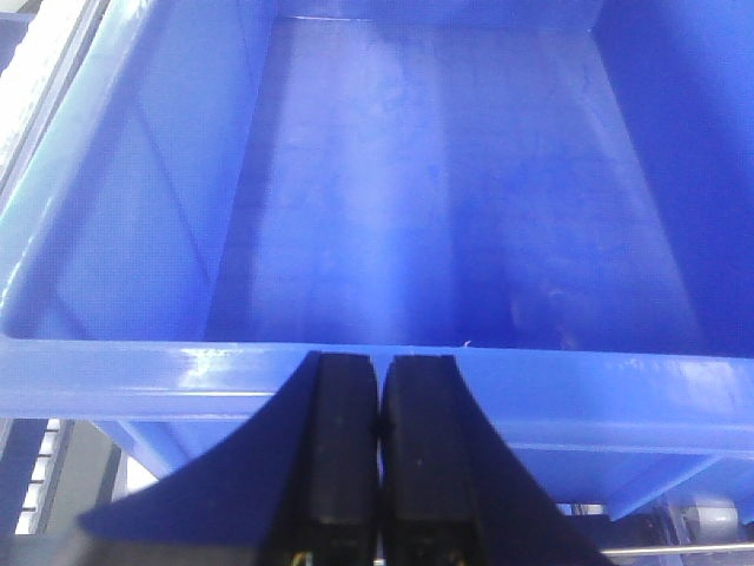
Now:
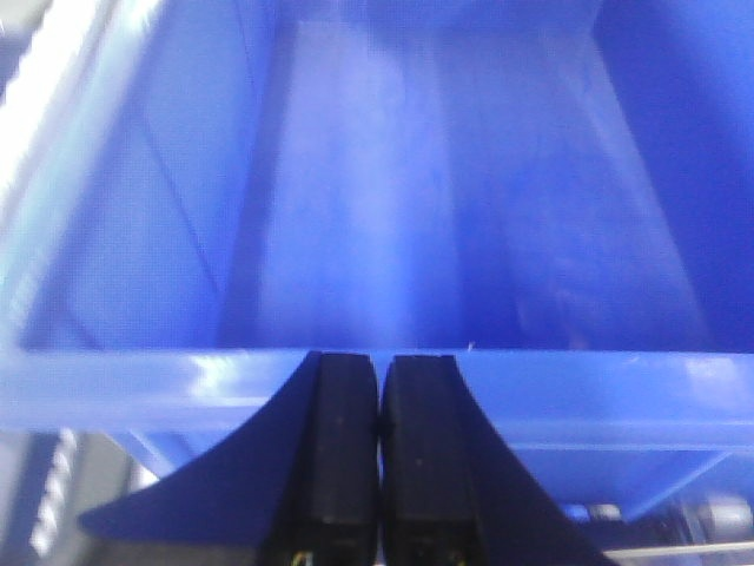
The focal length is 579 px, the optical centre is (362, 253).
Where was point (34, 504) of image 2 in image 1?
[21, 491]
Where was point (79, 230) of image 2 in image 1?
[71, 217]
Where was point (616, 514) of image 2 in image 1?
[601, 514]
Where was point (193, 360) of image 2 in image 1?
[184, 351]
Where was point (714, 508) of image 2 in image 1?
[701, 510]
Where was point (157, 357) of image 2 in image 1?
[147, 348]
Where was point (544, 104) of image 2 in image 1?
[543, 102]
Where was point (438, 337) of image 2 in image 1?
[431, 334]
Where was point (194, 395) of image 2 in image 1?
[185, 387]
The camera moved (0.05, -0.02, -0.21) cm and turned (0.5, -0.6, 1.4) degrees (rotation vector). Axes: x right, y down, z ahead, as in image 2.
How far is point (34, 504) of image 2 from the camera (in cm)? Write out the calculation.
In image 1: (21, 491)
Lens distortion: small
With the camera's turn undone = (21, 491) rotated by (-0.5, 0.6, -1.4) degrees = (34, 504)
Shift in x = 34 − 34 = 0 px, too small to triangulate
Estimated depth ≈ 29.4 cm
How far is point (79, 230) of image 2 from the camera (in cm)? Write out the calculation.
In image 1: (71, 217)
Lens distortion: small
With the camera's turn undone = (71, 217) rotated by (-0.5, 0.6, -1.4) degrees = (78, 229)
Shift in x = 78 − 79 = -1 px, too small to triangulate
Estimated depth ≈ 20.7 cm
